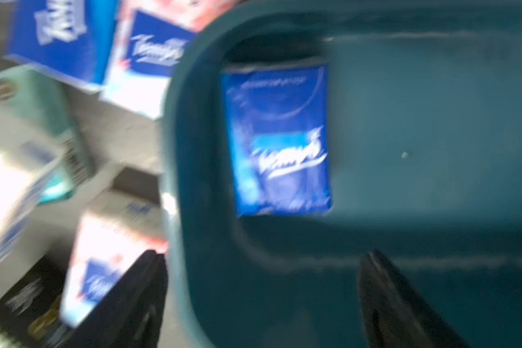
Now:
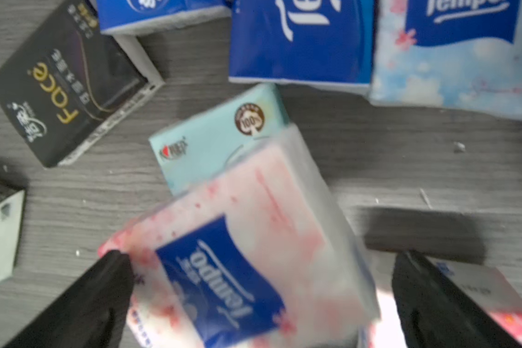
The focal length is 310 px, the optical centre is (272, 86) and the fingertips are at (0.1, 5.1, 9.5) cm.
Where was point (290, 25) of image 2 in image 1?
[42, 34]
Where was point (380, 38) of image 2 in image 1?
[111, 58]
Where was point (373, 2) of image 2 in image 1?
[110, 34]
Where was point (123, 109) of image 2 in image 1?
out of view
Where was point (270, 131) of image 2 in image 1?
[15, 101]
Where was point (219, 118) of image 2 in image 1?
out of view
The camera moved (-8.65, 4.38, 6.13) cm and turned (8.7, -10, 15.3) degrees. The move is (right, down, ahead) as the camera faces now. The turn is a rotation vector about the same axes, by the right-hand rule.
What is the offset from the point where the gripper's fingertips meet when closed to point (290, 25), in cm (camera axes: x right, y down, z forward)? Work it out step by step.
In image 1: (42, 34)
Lens distortion: small
Without the rotation = (42, 34) rotated by (-8.7, 10, -15.3) degrees = (118, 133)
Parallax in x = 118 - 290 = -172 px
Pixels from centre = 118 - 272 = -154 px
Depth = (focal length * move right - pixels from centre * move ahead) / parallax = (310 * (-8.65) - (-154) * 6.13) / (-172) = (-2681.5 - (-944.02)) / (-172) = -1737.48 / (-172) = 10.1 cm
Right of the camera = (x - centre x) * depth / focal length = (290 - 272) * 10.1 / 310 = 0.6 cm
Down from the camera = (y - centre y) * depth / focal length = (25 - 86) * 10.1 / 310 = -2.0 cm
Offset = (right, down, depth) - fingertips = (0.6, -2.0, 10.1) - (0.1, 5.1, 9.5) = (0.5, -7.1, 0.6) cm
If I closed now, would that point be between the fingertips? no
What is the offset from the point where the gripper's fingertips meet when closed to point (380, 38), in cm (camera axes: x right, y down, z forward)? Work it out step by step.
In image 1: (111, 58)
Lens distortion: small
Without the rotation = (111, 58) rotated by (-8.7, 10, -15.3) degrees = (178, 139)
Parallax in x = 178 - 380 = -202 px
Pixels from centre = 178 - 272 = -94 px
Depth = (focal length * move right - pixels from centre * move ahead) / parallax = (310 * (-8.65) - (-94) * 6.13) / (-202) = (-2681.5 - (-576.22)) / (-202) = -2105.28 / (-202) = 10.4 cm
Right of the camera = (x - centre x) * depth / focal length = (380 - 272) * 10.4 / 310 = 3.6 cm
Down from the camera = (y - centre y) * depth / focal length = (38 - 86) * 10.4 / 310 = -1.6 cm
Offset = (right, down, depth) - fingertips = (3.6, -1.6, 10.4) - (0.1, 5.1, 9.5) = (3.5, -6.7, 0.9) cm
If I closed now, would that point be between the fingertips? no
